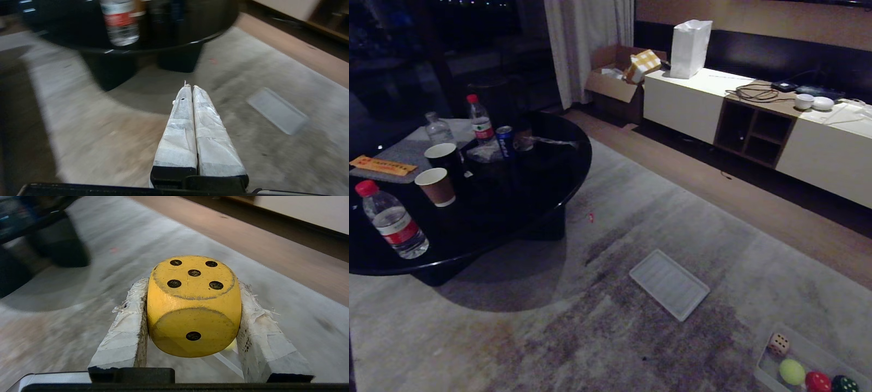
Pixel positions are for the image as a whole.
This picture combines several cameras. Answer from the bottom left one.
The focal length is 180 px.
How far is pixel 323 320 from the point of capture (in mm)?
759

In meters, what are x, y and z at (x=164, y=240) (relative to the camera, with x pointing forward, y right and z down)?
(1.211, -0.074, -0.371)

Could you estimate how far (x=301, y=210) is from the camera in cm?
102.2

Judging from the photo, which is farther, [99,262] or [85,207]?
[85,207]

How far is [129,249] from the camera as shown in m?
1.185

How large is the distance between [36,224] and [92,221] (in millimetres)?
910

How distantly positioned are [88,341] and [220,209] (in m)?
1.336

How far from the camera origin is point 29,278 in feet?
3.538

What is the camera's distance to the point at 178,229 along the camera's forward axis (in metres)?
1.279

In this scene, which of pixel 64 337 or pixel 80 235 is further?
pixel 80 235

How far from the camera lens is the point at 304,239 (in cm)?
109.1

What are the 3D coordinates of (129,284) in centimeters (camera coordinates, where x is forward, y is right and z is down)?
(92.8, -24.2, -5.5)

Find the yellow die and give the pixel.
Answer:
(194, 304)

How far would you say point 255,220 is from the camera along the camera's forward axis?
4.186ft

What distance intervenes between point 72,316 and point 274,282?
1045 millimetres

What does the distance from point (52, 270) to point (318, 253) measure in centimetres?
162.9

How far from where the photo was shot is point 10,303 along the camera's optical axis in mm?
986

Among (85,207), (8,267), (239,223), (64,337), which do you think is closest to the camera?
(64,337)
